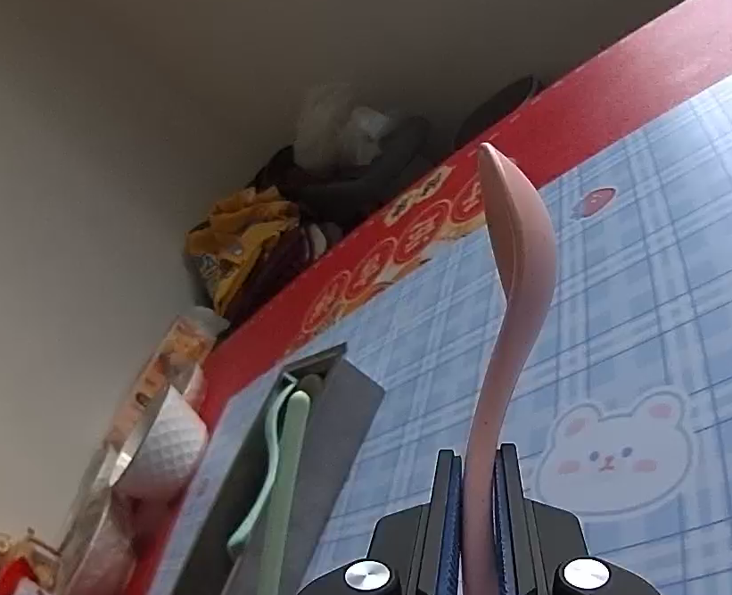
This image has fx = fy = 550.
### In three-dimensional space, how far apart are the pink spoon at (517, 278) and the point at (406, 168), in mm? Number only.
1071

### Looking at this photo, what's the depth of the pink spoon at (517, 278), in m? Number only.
0.121

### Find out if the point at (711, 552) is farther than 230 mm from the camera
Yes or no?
no

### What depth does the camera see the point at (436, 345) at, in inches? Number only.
13.0

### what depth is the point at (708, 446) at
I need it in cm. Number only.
14.3

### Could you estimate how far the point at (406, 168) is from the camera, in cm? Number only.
115.6

